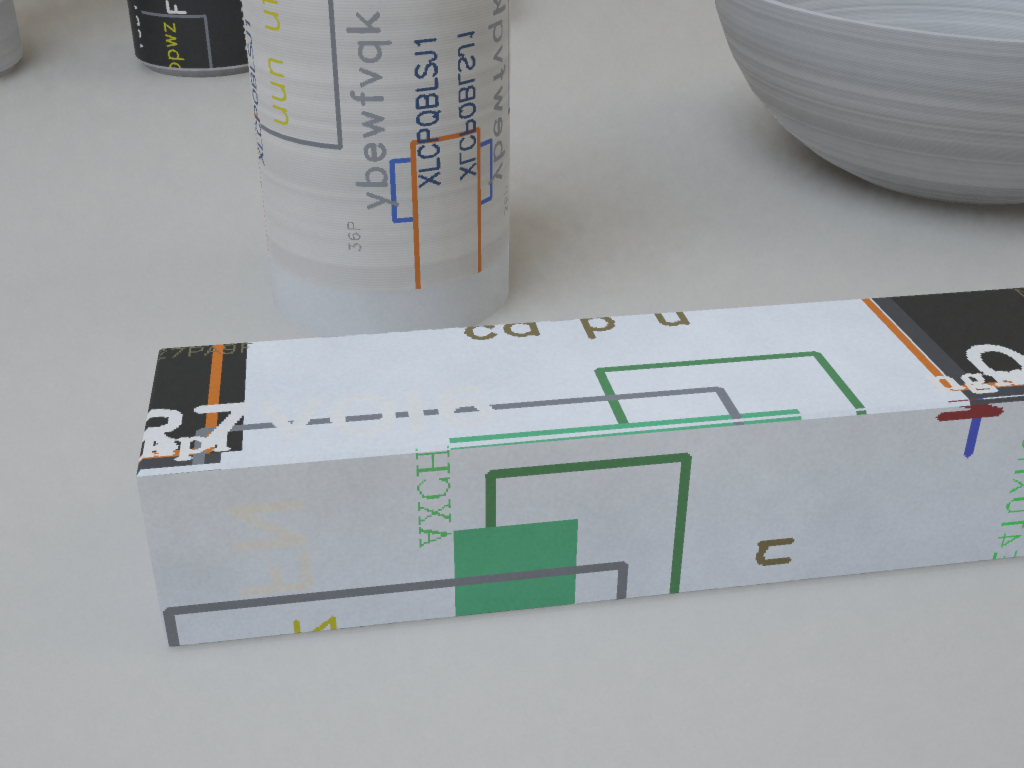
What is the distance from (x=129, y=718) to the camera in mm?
199

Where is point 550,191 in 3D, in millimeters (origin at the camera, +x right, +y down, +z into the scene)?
(13, -65, 410)

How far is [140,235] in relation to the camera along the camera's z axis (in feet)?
1.230

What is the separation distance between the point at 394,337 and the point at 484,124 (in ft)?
0.281

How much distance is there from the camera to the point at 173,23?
512mm

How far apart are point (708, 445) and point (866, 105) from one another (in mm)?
190

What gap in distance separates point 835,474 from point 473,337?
0.073 metres

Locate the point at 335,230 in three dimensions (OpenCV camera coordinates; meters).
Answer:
(-0.044, -0.038, 0.300)

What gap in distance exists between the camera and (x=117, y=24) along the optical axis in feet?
2.000

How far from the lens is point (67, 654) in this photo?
0.697 ft

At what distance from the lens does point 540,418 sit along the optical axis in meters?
0.210

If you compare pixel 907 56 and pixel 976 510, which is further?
pixel 907 56

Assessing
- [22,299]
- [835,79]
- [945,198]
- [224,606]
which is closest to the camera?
[224,606]

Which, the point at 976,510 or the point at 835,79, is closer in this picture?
the point at 976,510

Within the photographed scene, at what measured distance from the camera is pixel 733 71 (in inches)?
21.29

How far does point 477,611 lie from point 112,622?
6.6 centimetres

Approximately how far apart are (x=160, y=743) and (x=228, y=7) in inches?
15.40

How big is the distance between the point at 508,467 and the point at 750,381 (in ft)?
0.161

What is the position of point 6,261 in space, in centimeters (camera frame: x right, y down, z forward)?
(-15.0, -3.6, 35.7)

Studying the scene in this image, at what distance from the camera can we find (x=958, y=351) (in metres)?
0.232

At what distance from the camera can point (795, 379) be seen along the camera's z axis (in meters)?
0.222

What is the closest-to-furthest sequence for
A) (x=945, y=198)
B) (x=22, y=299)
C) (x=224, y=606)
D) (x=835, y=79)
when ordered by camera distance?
(x=224, y=606)
(x=22, y=299)
(x=835, y=79)
(x=945, y=198)
